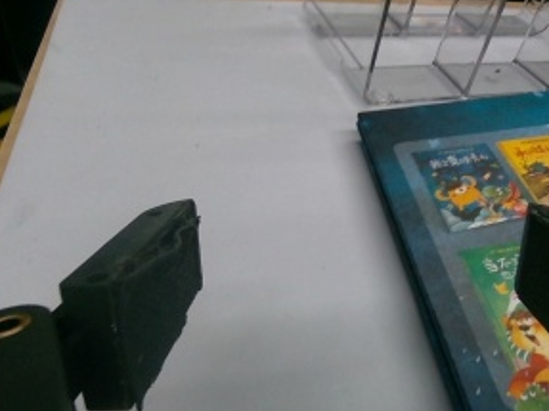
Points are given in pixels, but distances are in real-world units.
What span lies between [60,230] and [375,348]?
138 millimetres

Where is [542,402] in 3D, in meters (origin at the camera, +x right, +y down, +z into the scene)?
(0.091, 0.067, 0.132)

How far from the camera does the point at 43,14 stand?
128.8 centimetres

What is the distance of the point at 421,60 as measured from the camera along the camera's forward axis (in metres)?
0.318

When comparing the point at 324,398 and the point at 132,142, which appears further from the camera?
the point at 132,142

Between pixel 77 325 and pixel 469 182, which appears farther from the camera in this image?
pixel 469 182

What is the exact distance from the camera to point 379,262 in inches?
7.07

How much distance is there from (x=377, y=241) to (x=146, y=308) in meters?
0.134

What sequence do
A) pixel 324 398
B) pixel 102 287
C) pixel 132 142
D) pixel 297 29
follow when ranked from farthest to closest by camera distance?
1. pixel 297 29
2. pixel 132 142
3. pixel 324 398
4. pixel 102 287

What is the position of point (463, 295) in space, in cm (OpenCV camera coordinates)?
(7.5, 3.6, 15.8)

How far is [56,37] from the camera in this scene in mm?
307

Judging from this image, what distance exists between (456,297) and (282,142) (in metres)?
0.125

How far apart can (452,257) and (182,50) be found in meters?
0.236

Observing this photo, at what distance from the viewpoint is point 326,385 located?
142 mm

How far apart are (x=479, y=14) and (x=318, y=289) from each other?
21.4 centimetres

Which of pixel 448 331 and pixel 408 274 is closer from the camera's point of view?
pixel 448 331

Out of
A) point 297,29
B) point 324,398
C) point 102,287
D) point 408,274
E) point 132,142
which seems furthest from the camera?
point 297,29

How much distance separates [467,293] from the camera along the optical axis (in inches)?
6.23

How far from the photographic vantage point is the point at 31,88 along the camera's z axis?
0.259m

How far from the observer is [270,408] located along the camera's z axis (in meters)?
0.136

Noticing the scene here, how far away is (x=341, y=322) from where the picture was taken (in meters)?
0.159

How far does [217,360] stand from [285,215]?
0.074 metres

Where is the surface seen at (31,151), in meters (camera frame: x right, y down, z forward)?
(-0.120, -0.027, 0.219)
